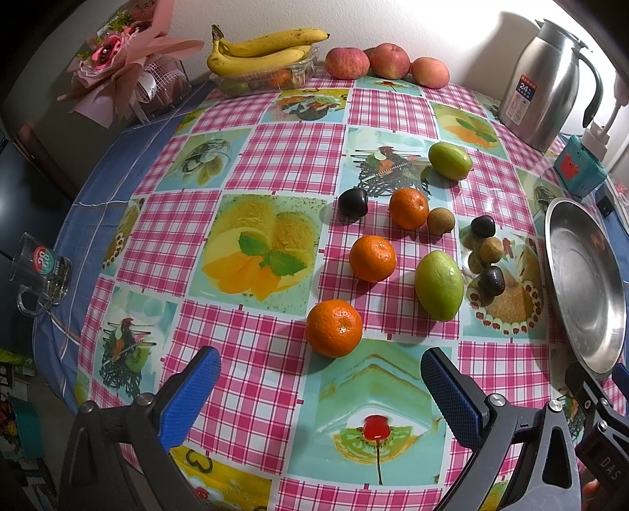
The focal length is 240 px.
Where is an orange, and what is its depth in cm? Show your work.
Position in the image: (333, 323)
Edge pixels: (333, 299), (333, 357)
Apparent size = 357 - 299 = 58 px
True size ≈ 3.8 cm
Depth = focal length * true size / apparent size = 240 * 3.8 / 58 = 15.7 cm
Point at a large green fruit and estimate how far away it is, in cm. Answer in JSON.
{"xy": [437, 274], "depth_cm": 15.4}
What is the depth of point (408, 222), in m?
0.188
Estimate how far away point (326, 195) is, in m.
0.225
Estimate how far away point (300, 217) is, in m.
0.218
